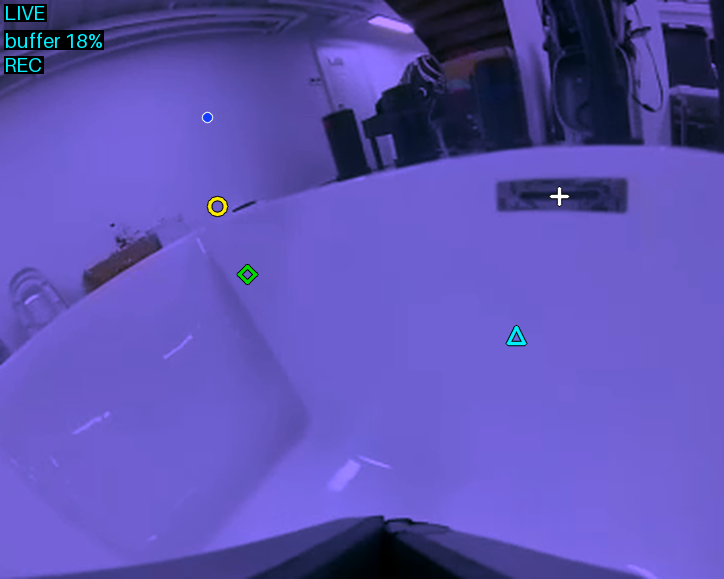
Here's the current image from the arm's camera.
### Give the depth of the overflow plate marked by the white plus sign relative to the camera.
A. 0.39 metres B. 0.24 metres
B

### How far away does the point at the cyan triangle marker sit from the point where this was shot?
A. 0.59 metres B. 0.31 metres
B

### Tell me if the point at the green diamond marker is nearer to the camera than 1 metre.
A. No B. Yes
B

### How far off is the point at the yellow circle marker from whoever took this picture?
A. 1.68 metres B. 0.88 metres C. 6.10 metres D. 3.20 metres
D

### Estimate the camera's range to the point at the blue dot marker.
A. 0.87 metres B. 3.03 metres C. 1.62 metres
B

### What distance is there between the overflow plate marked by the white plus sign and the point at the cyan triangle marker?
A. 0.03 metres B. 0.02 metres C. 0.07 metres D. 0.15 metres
D

